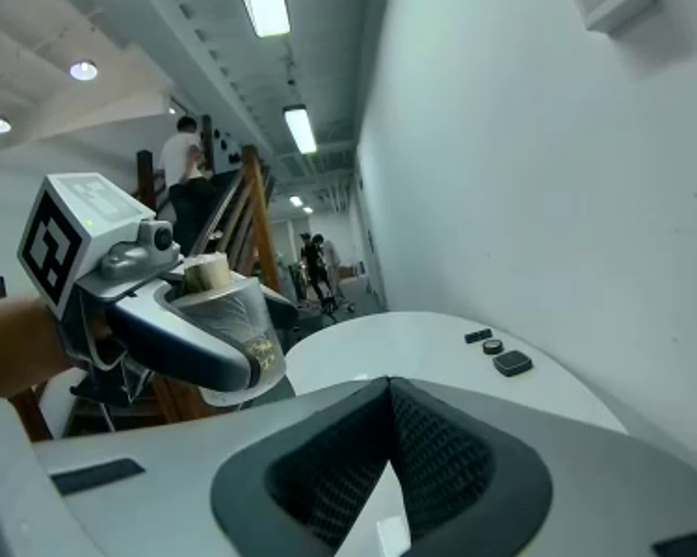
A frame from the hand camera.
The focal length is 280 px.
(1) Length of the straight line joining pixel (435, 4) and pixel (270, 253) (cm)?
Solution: about 289.8 cm
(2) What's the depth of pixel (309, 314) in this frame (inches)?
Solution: about 136.0 in
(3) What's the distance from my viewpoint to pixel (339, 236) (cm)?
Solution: about 413.9 cm
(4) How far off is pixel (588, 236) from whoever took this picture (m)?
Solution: about 0.350 m
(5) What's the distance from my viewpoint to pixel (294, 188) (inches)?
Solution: about 156.2 in
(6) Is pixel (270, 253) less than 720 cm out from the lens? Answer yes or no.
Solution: yes
